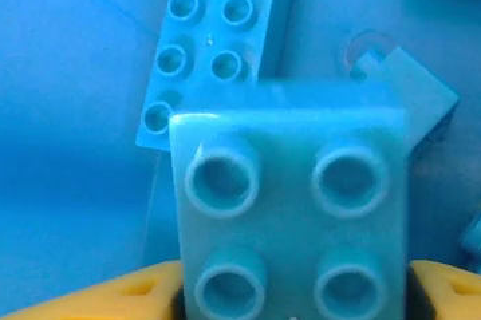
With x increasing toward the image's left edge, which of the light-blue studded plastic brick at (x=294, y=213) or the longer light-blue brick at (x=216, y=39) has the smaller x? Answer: the light-blue studded plastic brick
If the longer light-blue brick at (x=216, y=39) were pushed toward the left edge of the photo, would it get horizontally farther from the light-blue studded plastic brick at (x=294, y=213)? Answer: yes
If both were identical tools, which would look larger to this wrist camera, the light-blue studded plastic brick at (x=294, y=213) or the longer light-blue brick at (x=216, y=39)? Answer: the light-blue studded plastic brick
